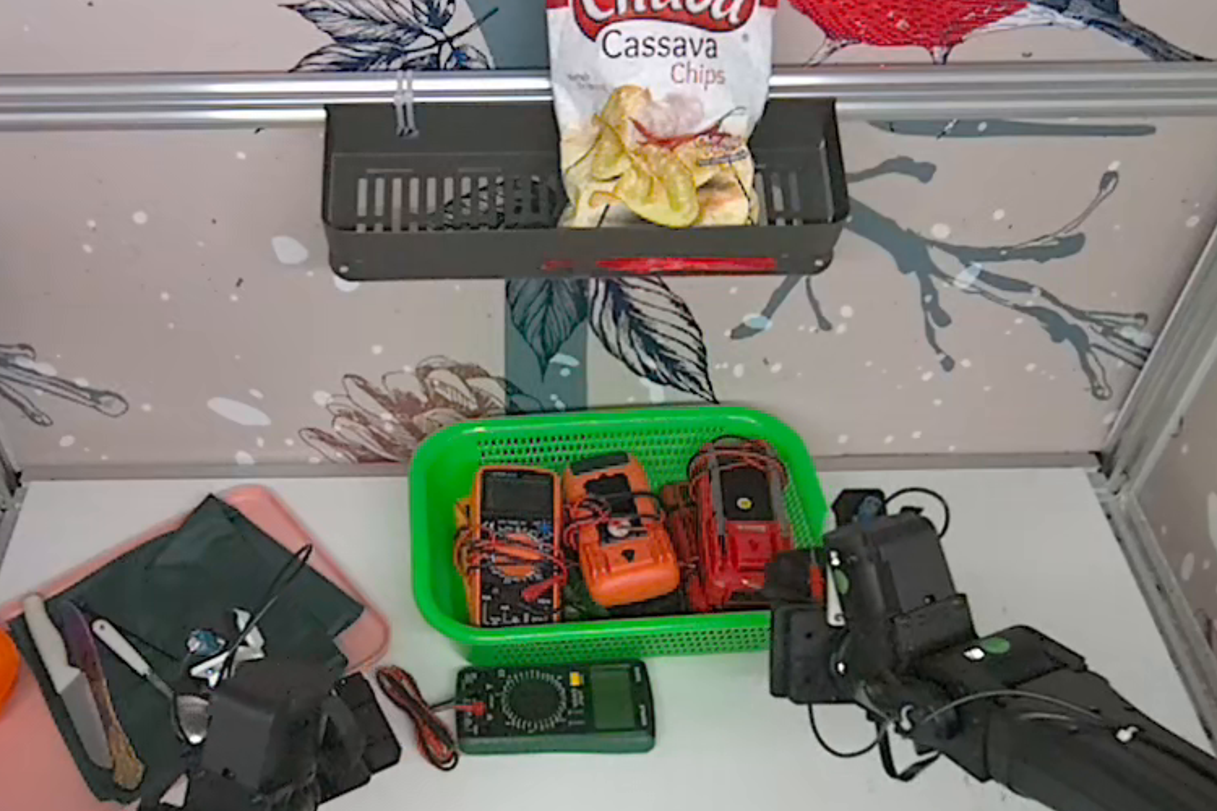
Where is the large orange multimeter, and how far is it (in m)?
(625, 549), 1.045 m
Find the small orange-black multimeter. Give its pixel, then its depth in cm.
(510, 523), 105.9 cm
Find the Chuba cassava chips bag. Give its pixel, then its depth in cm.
(662, 5), 82.8 cm
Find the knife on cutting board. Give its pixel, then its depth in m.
(65, 639), 1.085 m
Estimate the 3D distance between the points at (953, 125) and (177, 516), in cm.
80.9
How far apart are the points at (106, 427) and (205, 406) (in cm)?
11.0
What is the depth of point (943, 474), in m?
1.245
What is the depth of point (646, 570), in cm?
103.2
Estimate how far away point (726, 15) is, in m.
0.839
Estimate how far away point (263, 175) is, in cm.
101.8
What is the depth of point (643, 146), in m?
0.863
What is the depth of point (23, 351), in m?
1.177
